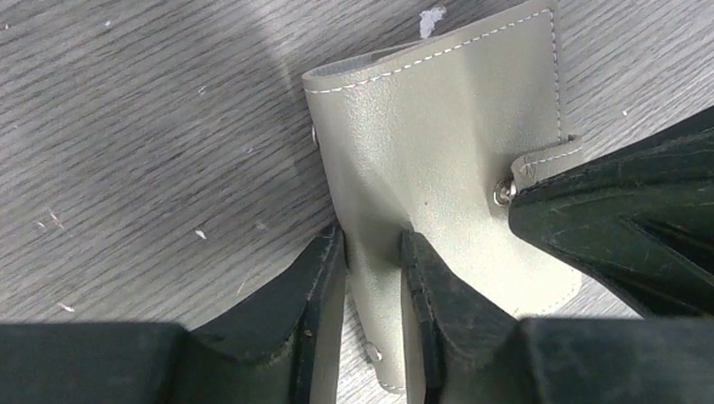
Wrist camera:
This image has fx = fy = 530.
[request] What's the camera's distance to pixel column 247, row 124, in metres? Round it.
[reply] Roughly 0.13 metres
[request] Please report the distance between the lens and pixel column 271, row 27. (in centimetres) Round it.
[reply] Roughly 12 centimetres
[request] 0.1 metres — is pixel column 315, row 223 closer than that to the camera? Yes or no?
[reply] No
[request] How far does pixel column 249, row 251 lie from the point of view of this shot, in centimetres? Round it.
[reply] Roughly 14 centimetres
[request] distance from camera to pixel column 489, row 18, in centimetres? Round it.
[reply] Roughly 13 centimetres
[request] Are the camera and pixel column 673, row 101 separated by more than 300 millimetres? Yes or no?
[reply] No
